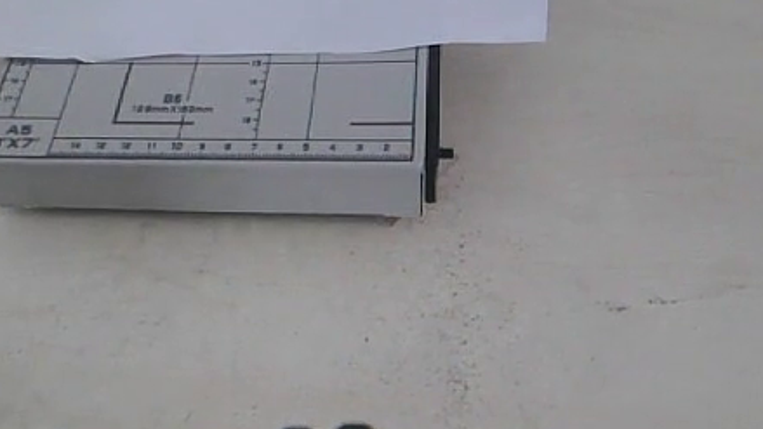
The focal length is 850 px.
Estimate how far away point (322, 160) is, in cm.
31.7
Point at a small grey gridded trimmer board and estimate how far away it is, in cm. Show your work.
Pixel: (272, 134)
Endpoints: (204, 56), (204, 211)
Apparent span = 211 - 56 = 155 px
Physical span ≈ 6.3 cm
Depth = focal length × physical span / apparent span = 850 × 6.3 / 155 = 34.5 cm
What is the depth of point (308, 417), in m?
0.304
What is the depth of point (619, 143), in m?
0.353
